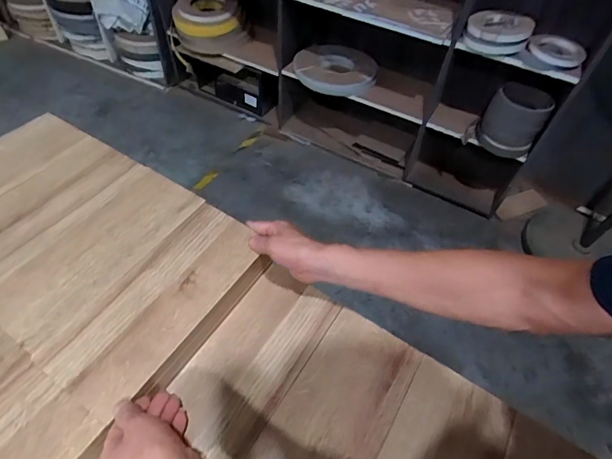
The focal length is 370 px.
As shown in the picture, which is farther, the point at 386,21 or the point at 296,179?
the point at 296,179

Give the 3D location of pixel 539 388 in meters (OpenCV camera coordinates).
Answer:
(0.893, 0.608, 1.433)

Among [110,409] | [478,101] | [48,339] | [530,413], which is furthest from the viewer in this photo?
[478,101]

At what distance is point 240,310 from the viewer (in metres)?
0.561

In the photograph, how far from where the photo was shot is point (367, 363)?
0.524m

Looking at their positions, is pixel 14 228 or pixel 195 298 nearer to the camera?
pixel 195 298

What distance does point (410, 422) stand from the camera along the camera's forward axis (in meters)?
0.482

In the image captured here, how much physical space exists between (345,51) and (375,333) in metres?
1.942

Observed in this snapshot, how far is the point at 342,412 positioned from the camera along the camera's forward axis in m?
0.483

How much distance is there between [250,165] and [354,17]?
2.941 ft

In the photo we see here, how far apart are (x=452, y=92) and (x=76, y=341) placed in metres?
1.732

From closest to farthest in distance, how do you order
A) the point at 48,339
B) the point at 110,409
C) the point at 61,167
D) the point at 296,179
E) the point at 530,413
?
1. the point at 110,409
2. the point at 48,339
3. the point at 61,167
4. the point at 530,413
5. the point at 296,179

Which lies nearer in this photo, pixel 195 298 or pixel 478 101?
pixel 195 298

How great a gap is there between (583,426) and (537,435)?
1278 mm

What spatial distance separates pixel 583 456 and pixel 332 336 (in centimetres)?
34.1

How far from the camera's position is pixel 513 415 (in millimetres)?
495

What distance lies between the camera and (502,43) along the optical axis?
4.364ft

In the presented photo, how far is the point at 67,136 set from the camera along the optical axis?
680 millimetres

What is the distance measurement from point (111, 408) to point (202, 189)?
1494 millimetres

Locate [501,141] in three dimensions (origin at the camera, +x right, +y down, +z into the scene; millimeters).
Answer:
(836, -376, 1599)

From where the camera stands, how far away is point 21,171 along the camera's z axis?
2.043ft

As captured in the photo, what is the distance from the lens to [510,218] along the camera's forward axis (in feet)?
6.288

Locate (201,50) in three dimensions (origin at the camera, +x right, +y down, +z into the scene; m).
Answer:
(-0.664, -1.135, 2.368)
